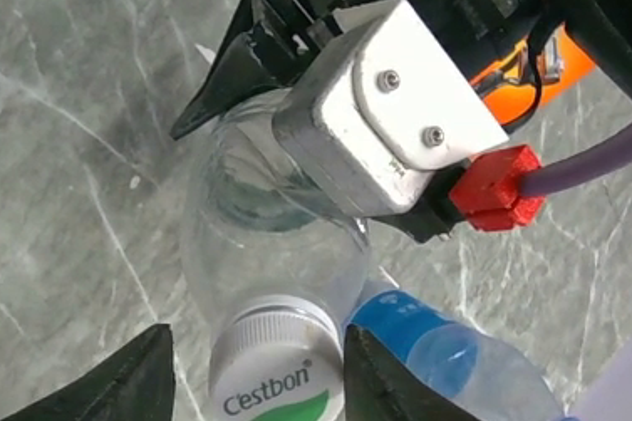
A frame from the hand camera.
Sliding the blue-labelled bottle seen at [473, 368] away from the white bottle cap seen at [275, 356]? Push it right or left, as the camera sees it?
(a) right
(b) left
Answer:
a
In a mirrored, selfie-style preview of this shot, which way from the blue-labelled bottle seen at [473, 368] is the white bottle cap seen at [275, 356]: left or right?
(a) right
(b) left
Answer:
a
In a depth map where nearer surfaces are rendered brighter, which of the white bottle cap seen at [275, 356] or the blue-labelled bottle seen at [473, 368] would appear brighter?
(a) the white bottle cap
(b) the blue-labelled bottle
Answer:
a
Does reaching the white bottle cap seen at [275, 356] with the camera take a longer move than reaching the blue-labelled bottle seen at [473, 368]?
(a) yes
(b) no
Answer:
b
